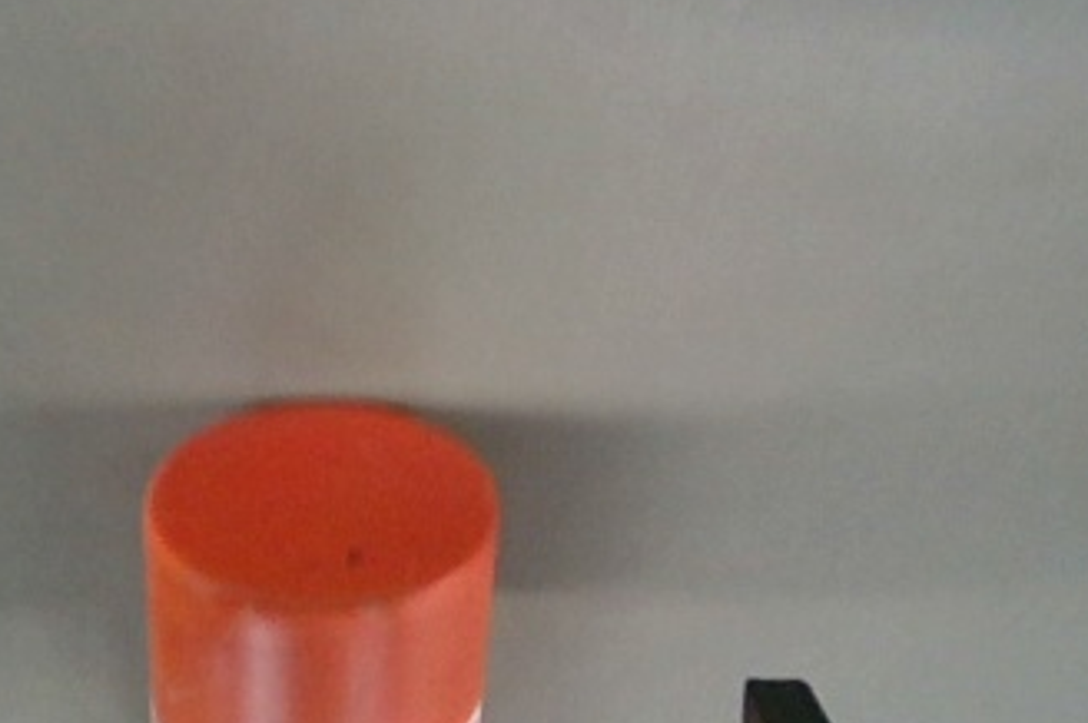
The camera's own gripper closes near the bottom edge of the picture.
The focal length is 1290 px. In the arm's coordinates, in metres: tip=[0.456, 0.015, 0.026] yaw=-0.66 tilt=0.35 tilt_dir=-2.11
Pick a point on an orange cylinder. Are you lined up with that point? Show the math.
Orange cylinder: pixel (320, 535)
Spot straight below the gripper: (370, 712)
Gap right in the picture ≈ -0.005 m
Gap up in the picture ≈ 0.024 m
Picture right, in the arm's axes = (cos(yaw), sin(yaw)) = (cos(-0.66), sin(-0.66)) = (0.790, -0.613)
Picture up, in the arm's axes = (-sin(yaw), cos(yaw)) = (0.613, 0.790)
Move = gap right × picture right + gap up × picture up = -0.005 × (0.790, -0.613) + 0.024 × (0.613, 0.790) = (0.011, 0.022) m
Target = tip + move = (0.456, 0.015) + (0.011, 0.022) = (0.467, 0.037) m
Length of the move = √(0.011² + 0.022²) = 0.025 m
Lined up (within 0.02 m)? 0.025 ≥ 0.02, so no
